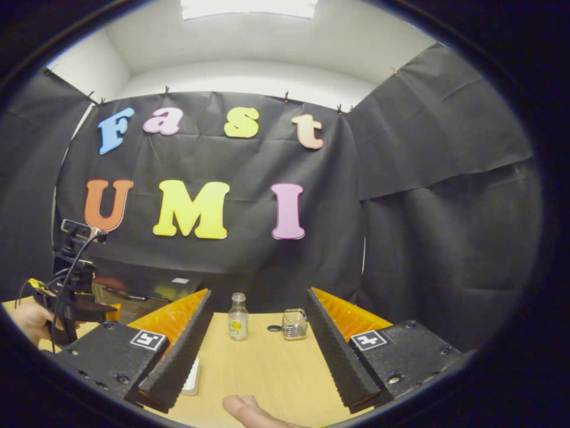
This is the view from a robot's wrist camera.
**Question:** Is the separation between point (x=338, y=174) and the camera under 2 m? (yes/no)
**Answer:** yes

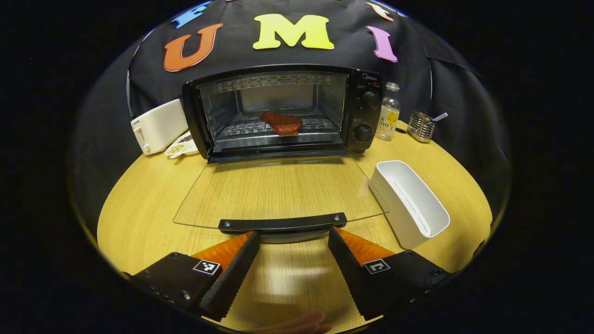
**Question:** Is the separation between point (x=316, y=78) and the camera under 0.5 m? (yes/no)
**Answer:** yes

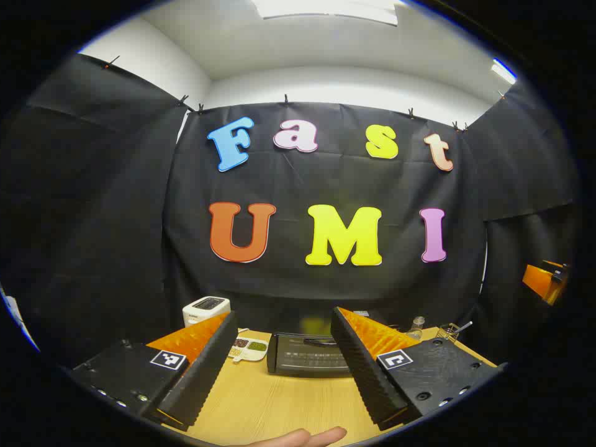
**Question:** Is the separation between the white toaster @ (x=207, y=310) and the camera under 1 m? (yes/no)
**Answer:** yes

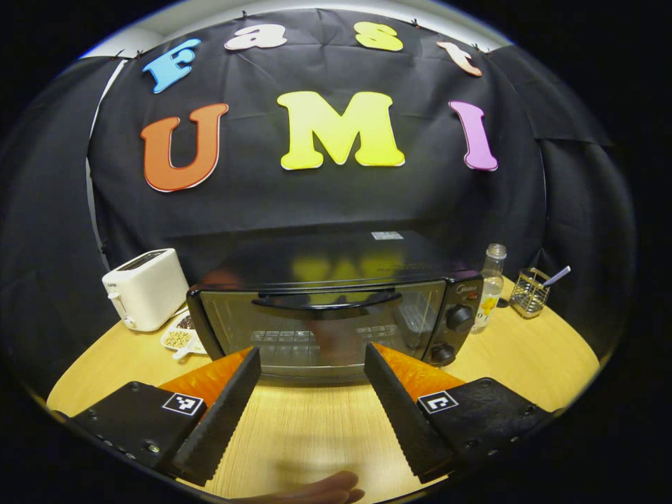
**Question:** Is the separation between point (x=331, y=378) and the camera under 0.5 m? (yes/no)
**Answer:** yes

